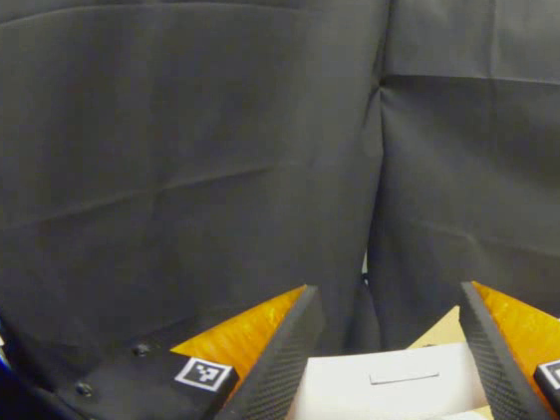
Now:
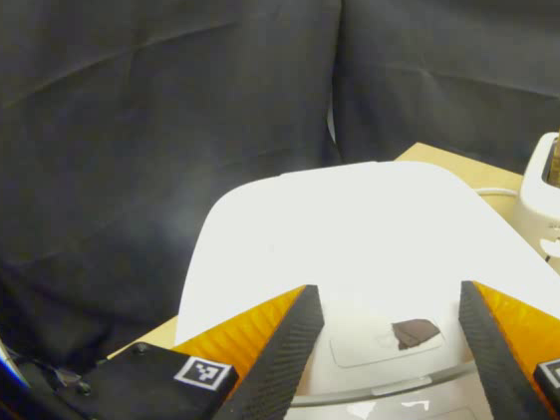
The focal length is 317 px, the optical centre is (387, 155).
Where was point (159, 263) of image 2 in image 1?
hidden
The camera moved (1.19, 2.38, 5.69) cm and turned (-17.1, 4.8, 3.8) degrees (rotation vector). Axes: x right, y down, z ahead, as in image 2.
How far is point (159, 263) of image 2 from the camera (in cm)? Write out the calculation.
Match in image 1: hidden, so can't triangulate
Estimated depth ~ 54.5 cm
